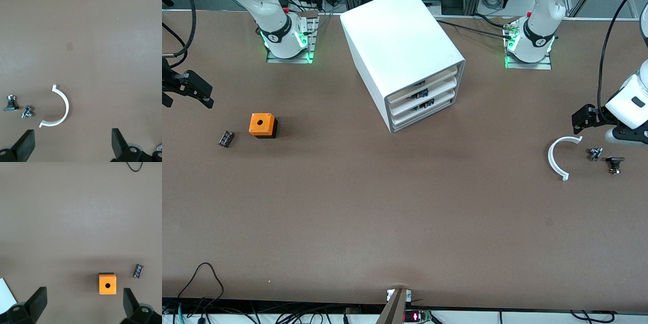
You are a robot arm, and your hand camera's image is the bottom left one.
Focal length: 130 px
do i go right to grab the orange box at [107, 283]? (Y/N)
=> Y
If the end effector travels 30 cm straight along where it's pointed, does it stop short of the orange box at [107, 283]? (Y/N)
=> Y
